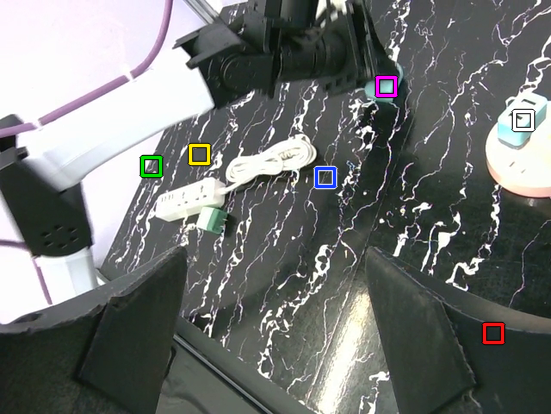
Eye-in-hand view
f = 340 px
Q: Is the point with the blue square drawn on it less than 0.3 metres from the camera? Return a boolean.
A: false
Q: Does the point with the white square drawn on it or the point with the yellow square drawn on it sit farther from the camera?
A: the point with the yellow square drawn on it
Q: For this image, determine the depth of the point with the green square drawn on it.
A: about 0.810 metres
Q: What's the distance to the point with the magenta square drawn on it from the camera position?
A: about 0.480 metres
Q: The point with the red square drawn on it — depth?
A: about 0.060 metres
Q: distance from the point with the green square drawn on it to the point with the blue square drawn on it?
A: about 0.479 metres
